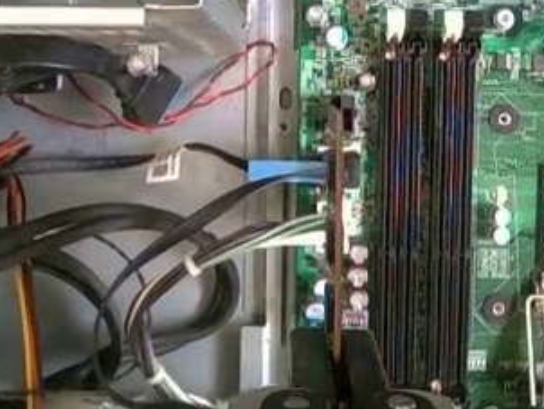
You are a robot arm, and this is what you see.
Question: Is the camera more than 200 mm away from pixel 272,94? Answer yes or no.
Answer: yes

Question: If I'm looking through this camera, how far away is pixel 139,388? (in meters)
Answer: 0.250 m

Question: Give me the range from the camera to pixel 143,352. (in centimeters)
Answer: 25.1 cm

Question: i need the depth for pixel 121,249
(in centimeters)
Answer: 29.1 cm

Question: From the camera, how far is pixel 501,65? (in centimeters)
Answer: 26.9 cm

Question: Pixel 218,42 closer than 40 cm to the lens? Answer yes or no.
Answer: yes

